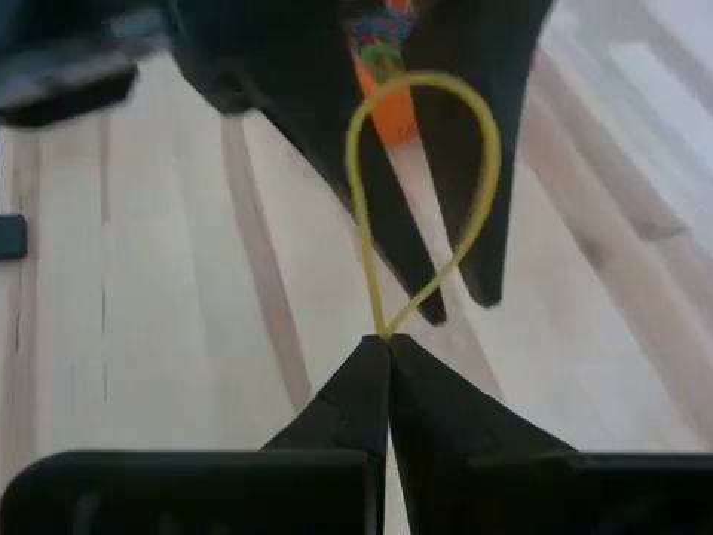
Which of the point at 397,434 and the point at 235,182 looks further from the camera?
the point at 235,182

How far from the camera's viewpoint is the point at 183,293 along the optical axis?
0.24m

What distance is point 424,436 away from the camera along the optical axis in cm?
7.4

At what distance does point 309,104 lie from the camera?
0.09 m

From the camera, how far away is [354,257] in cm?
26.8

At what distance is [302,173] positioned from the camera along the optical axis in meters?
0.29

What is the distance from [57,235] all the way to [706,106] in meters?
0.47

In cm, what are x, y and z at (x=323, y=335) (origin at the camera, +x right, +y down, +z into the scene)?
(-1.7, 3.4, 24.2)

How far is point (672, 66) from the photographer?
1.335 feet

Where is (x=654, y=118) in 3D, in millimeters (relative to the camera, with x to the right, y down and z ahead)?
(224, -112, 368)

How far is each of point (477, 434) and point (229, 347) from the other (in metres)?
0.19

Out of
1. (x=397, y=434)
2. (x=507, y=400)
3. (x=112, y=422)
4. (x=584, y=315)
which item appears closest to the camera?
(x=397, y=434)

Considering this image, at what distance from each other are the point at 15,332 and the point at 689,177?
42.0cm

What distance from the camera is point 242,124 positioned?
1.012 ft

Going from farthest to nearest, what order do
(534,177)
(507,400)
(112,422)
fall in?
(534,177), (507,400), (112,422)

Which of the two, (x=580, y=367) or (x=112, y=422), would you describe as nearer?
(x=112, y=422)

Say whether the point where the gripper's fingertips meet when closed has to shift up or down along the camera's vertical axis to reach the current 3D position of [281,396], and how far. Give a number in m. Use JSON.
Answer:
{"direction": "down", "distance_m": 0.040}

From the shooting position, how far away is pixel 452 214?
0.12m

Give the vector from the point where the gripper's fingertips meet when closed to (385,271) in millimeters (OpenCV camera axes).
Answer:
(9, -17, 156)

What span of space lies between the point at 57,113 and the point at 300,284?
0.15m

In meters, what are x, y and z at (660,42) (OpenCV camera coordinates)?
(0.263, -0.195, 0.423)

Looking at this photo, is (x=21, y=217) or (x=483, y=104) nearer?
(x=483, y=104)

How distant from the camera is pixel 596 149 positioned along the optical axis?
34.1 centimetres

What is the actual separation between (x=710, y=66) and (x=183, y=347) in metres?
0.47

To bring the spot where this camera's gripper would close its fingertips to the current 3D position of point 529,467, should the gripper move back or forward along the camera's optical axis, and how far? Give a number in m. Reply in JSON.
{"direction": "back", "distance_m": 0.066}

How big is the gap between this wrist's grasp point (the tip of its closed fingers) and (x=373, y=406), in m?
0.04

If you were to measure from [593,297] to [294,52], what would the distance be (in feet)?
0.80
